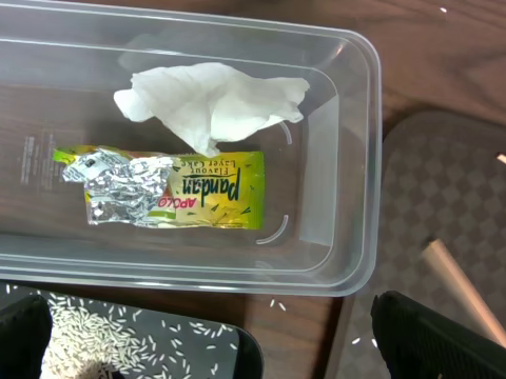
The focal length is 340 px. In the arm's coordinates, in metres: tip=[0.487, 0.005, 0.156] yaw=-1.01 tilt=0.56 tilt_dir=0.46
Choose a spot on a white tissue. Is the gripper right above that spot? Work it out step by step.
White tissue: pixel (215, 104)
Going straight down, the gripper lands at: (201, 276)
Offset right in the picture ≈ 0.008 m
Offset up in the picture ≈ 0.096 m
Picture right, in the arm's axes = (cos(yaw), sin(yaw)) = (cos(-1.01), sin(-1.01)) = (0.532, -0.847)
Picture up, in the arm's axes = (-sin(yaw), cos(yaw)) = (0.847, 0.532)
Move = offset right * picture right + offset up * picture up = 0.008 * (0.532, -0.847) + 0.096 * (0.847, 0.532) = (0.086, 0.044) m
New position = tip + move = (0.487, 0.005) + (0.086, 0.044) = (0.573, 0.049) m
Length of the move = sqrt(0.086^2 + 0.044^2) = 0.097 m
Lined up (within 0.02 m)? 0.097 >= 0.02, so no
